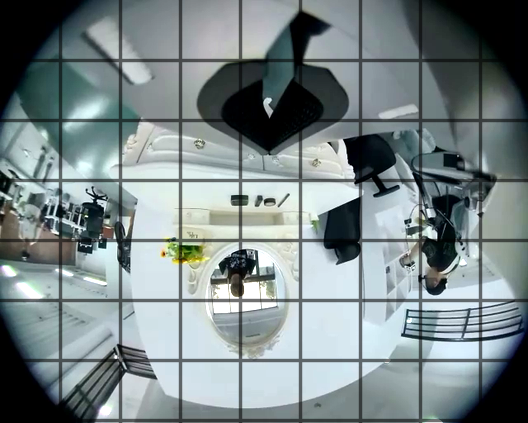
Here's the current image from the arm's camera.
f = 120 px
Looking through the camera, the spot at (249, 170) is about thirty-one centimetres away.
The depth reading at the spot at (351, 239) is ninety centimetres.
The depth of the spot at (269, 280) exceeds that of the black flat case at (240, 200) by twenty-seven centimetres.
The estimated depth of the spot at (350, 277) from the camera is ninety-one centimetres.
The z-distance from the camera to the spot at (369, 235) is ninety-five centimetres.
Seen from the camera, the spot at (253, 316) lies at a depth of fifty-seven centimetres.
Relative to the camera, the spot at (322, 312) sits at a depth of seventy-three centimetres.
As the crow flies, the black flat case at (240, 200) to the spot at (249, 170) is twelve centimetres.
